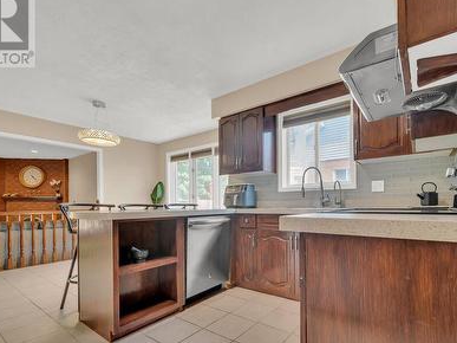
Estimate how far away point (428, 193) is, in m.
2.020
